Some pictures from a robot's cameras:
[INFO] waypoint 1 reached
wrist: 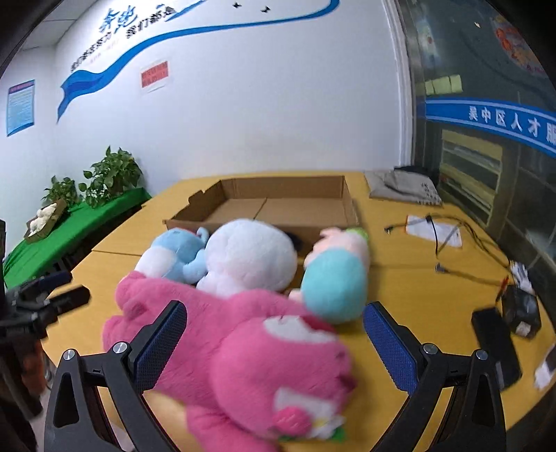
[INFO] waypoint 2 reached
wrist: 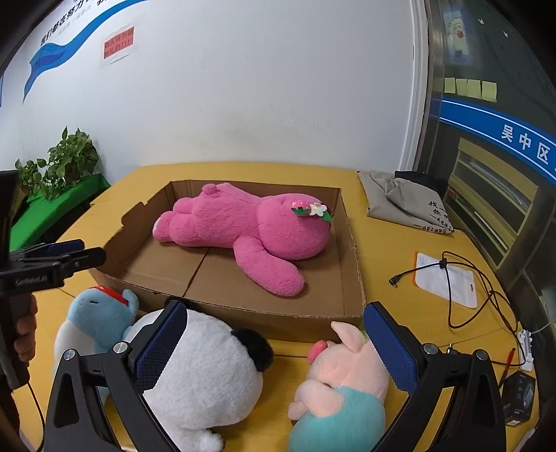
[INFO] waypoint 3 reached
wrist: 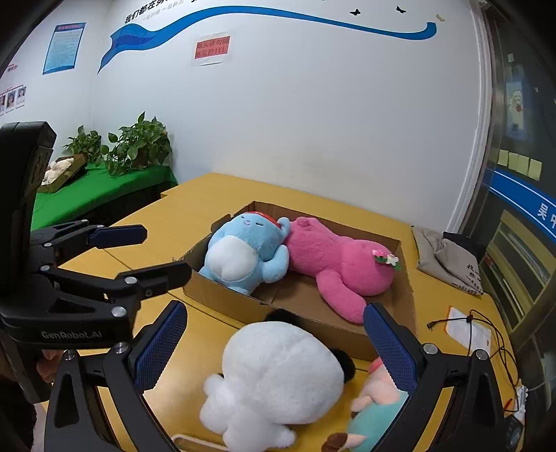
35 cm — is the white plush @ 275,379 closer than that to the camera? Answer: yes
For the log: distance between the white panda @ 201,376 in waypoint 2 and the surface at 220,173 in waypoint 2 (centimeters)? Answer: 75.4 cm
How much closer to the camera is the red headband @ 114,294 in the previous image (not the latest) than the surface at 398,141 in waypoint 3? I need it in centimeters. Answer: 50.0 cm
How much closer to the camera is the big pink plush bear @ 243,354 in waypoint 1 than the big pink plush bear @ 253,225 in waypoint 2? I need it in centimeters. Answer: 19.8 cm
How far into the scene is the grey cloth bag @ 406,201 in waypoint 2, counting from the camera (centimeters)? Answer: 55.5 cm
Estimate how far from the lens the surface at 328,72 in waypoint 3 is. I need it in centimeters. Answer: 69.3 cm
